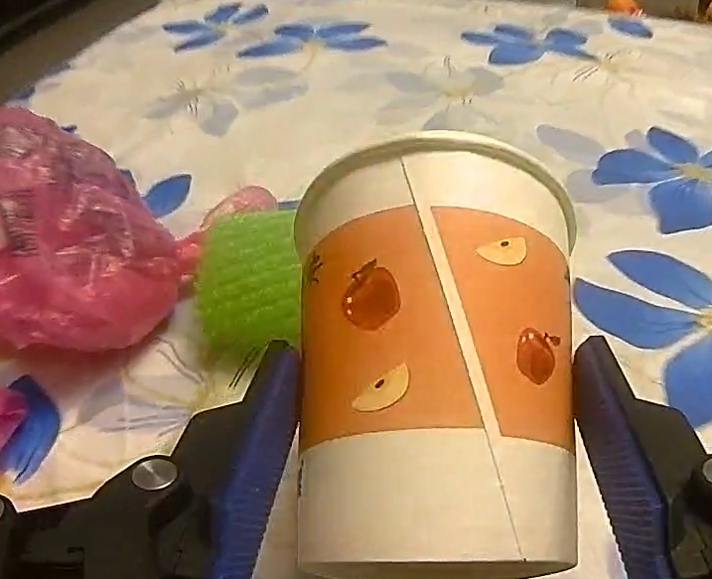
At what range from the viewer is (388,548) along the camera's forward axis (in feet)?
0.292

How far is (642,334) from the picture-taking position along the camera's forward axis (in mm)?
215

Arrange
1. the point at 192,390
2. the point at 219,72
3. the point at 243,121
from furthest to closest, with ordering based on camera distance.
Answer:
the point at 219,72
the point at 243,121
the point at 192,390

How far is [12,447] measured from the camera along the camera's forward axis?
0.201 metres

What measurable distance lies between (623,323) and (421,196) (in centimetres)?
14.2

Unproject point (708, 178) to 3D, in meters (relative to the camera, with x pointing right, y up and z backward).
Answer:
(0.186, 0.055, -0.283)

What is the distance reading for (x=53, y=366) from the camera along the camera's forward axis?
230mm

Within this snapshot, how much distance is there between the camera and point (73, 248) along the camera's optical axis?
0.203 meters

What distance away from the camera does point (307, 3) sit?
1.750 ft

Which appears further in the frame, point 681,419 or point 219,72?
point 219,72

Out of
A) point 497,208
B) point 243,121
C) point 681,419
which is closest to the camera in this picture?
point 681,419

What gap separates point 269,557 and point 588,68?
372mm

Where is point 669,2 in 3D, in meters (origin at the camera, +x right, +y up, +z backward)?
(0.701, 0.638, -1.144)

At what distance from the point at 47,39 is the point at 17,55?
0.359 ft

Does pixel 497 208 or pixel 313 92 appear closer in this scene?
pixel 497 208

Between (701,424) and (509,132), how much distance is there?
20.5 centimetres

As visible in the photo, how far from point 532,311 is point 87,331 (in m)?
0.165

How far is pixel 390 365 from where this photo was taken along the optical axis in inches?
4.02

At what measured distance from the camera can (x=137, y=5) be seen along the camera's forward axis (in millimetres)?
1523

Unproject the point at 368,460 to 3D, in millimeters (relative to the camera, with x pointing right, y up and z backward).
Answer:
(2, -28, -97)

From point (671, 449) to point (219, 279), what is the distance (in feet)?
0.554

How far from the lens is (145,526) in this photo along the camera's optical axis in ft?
0.239
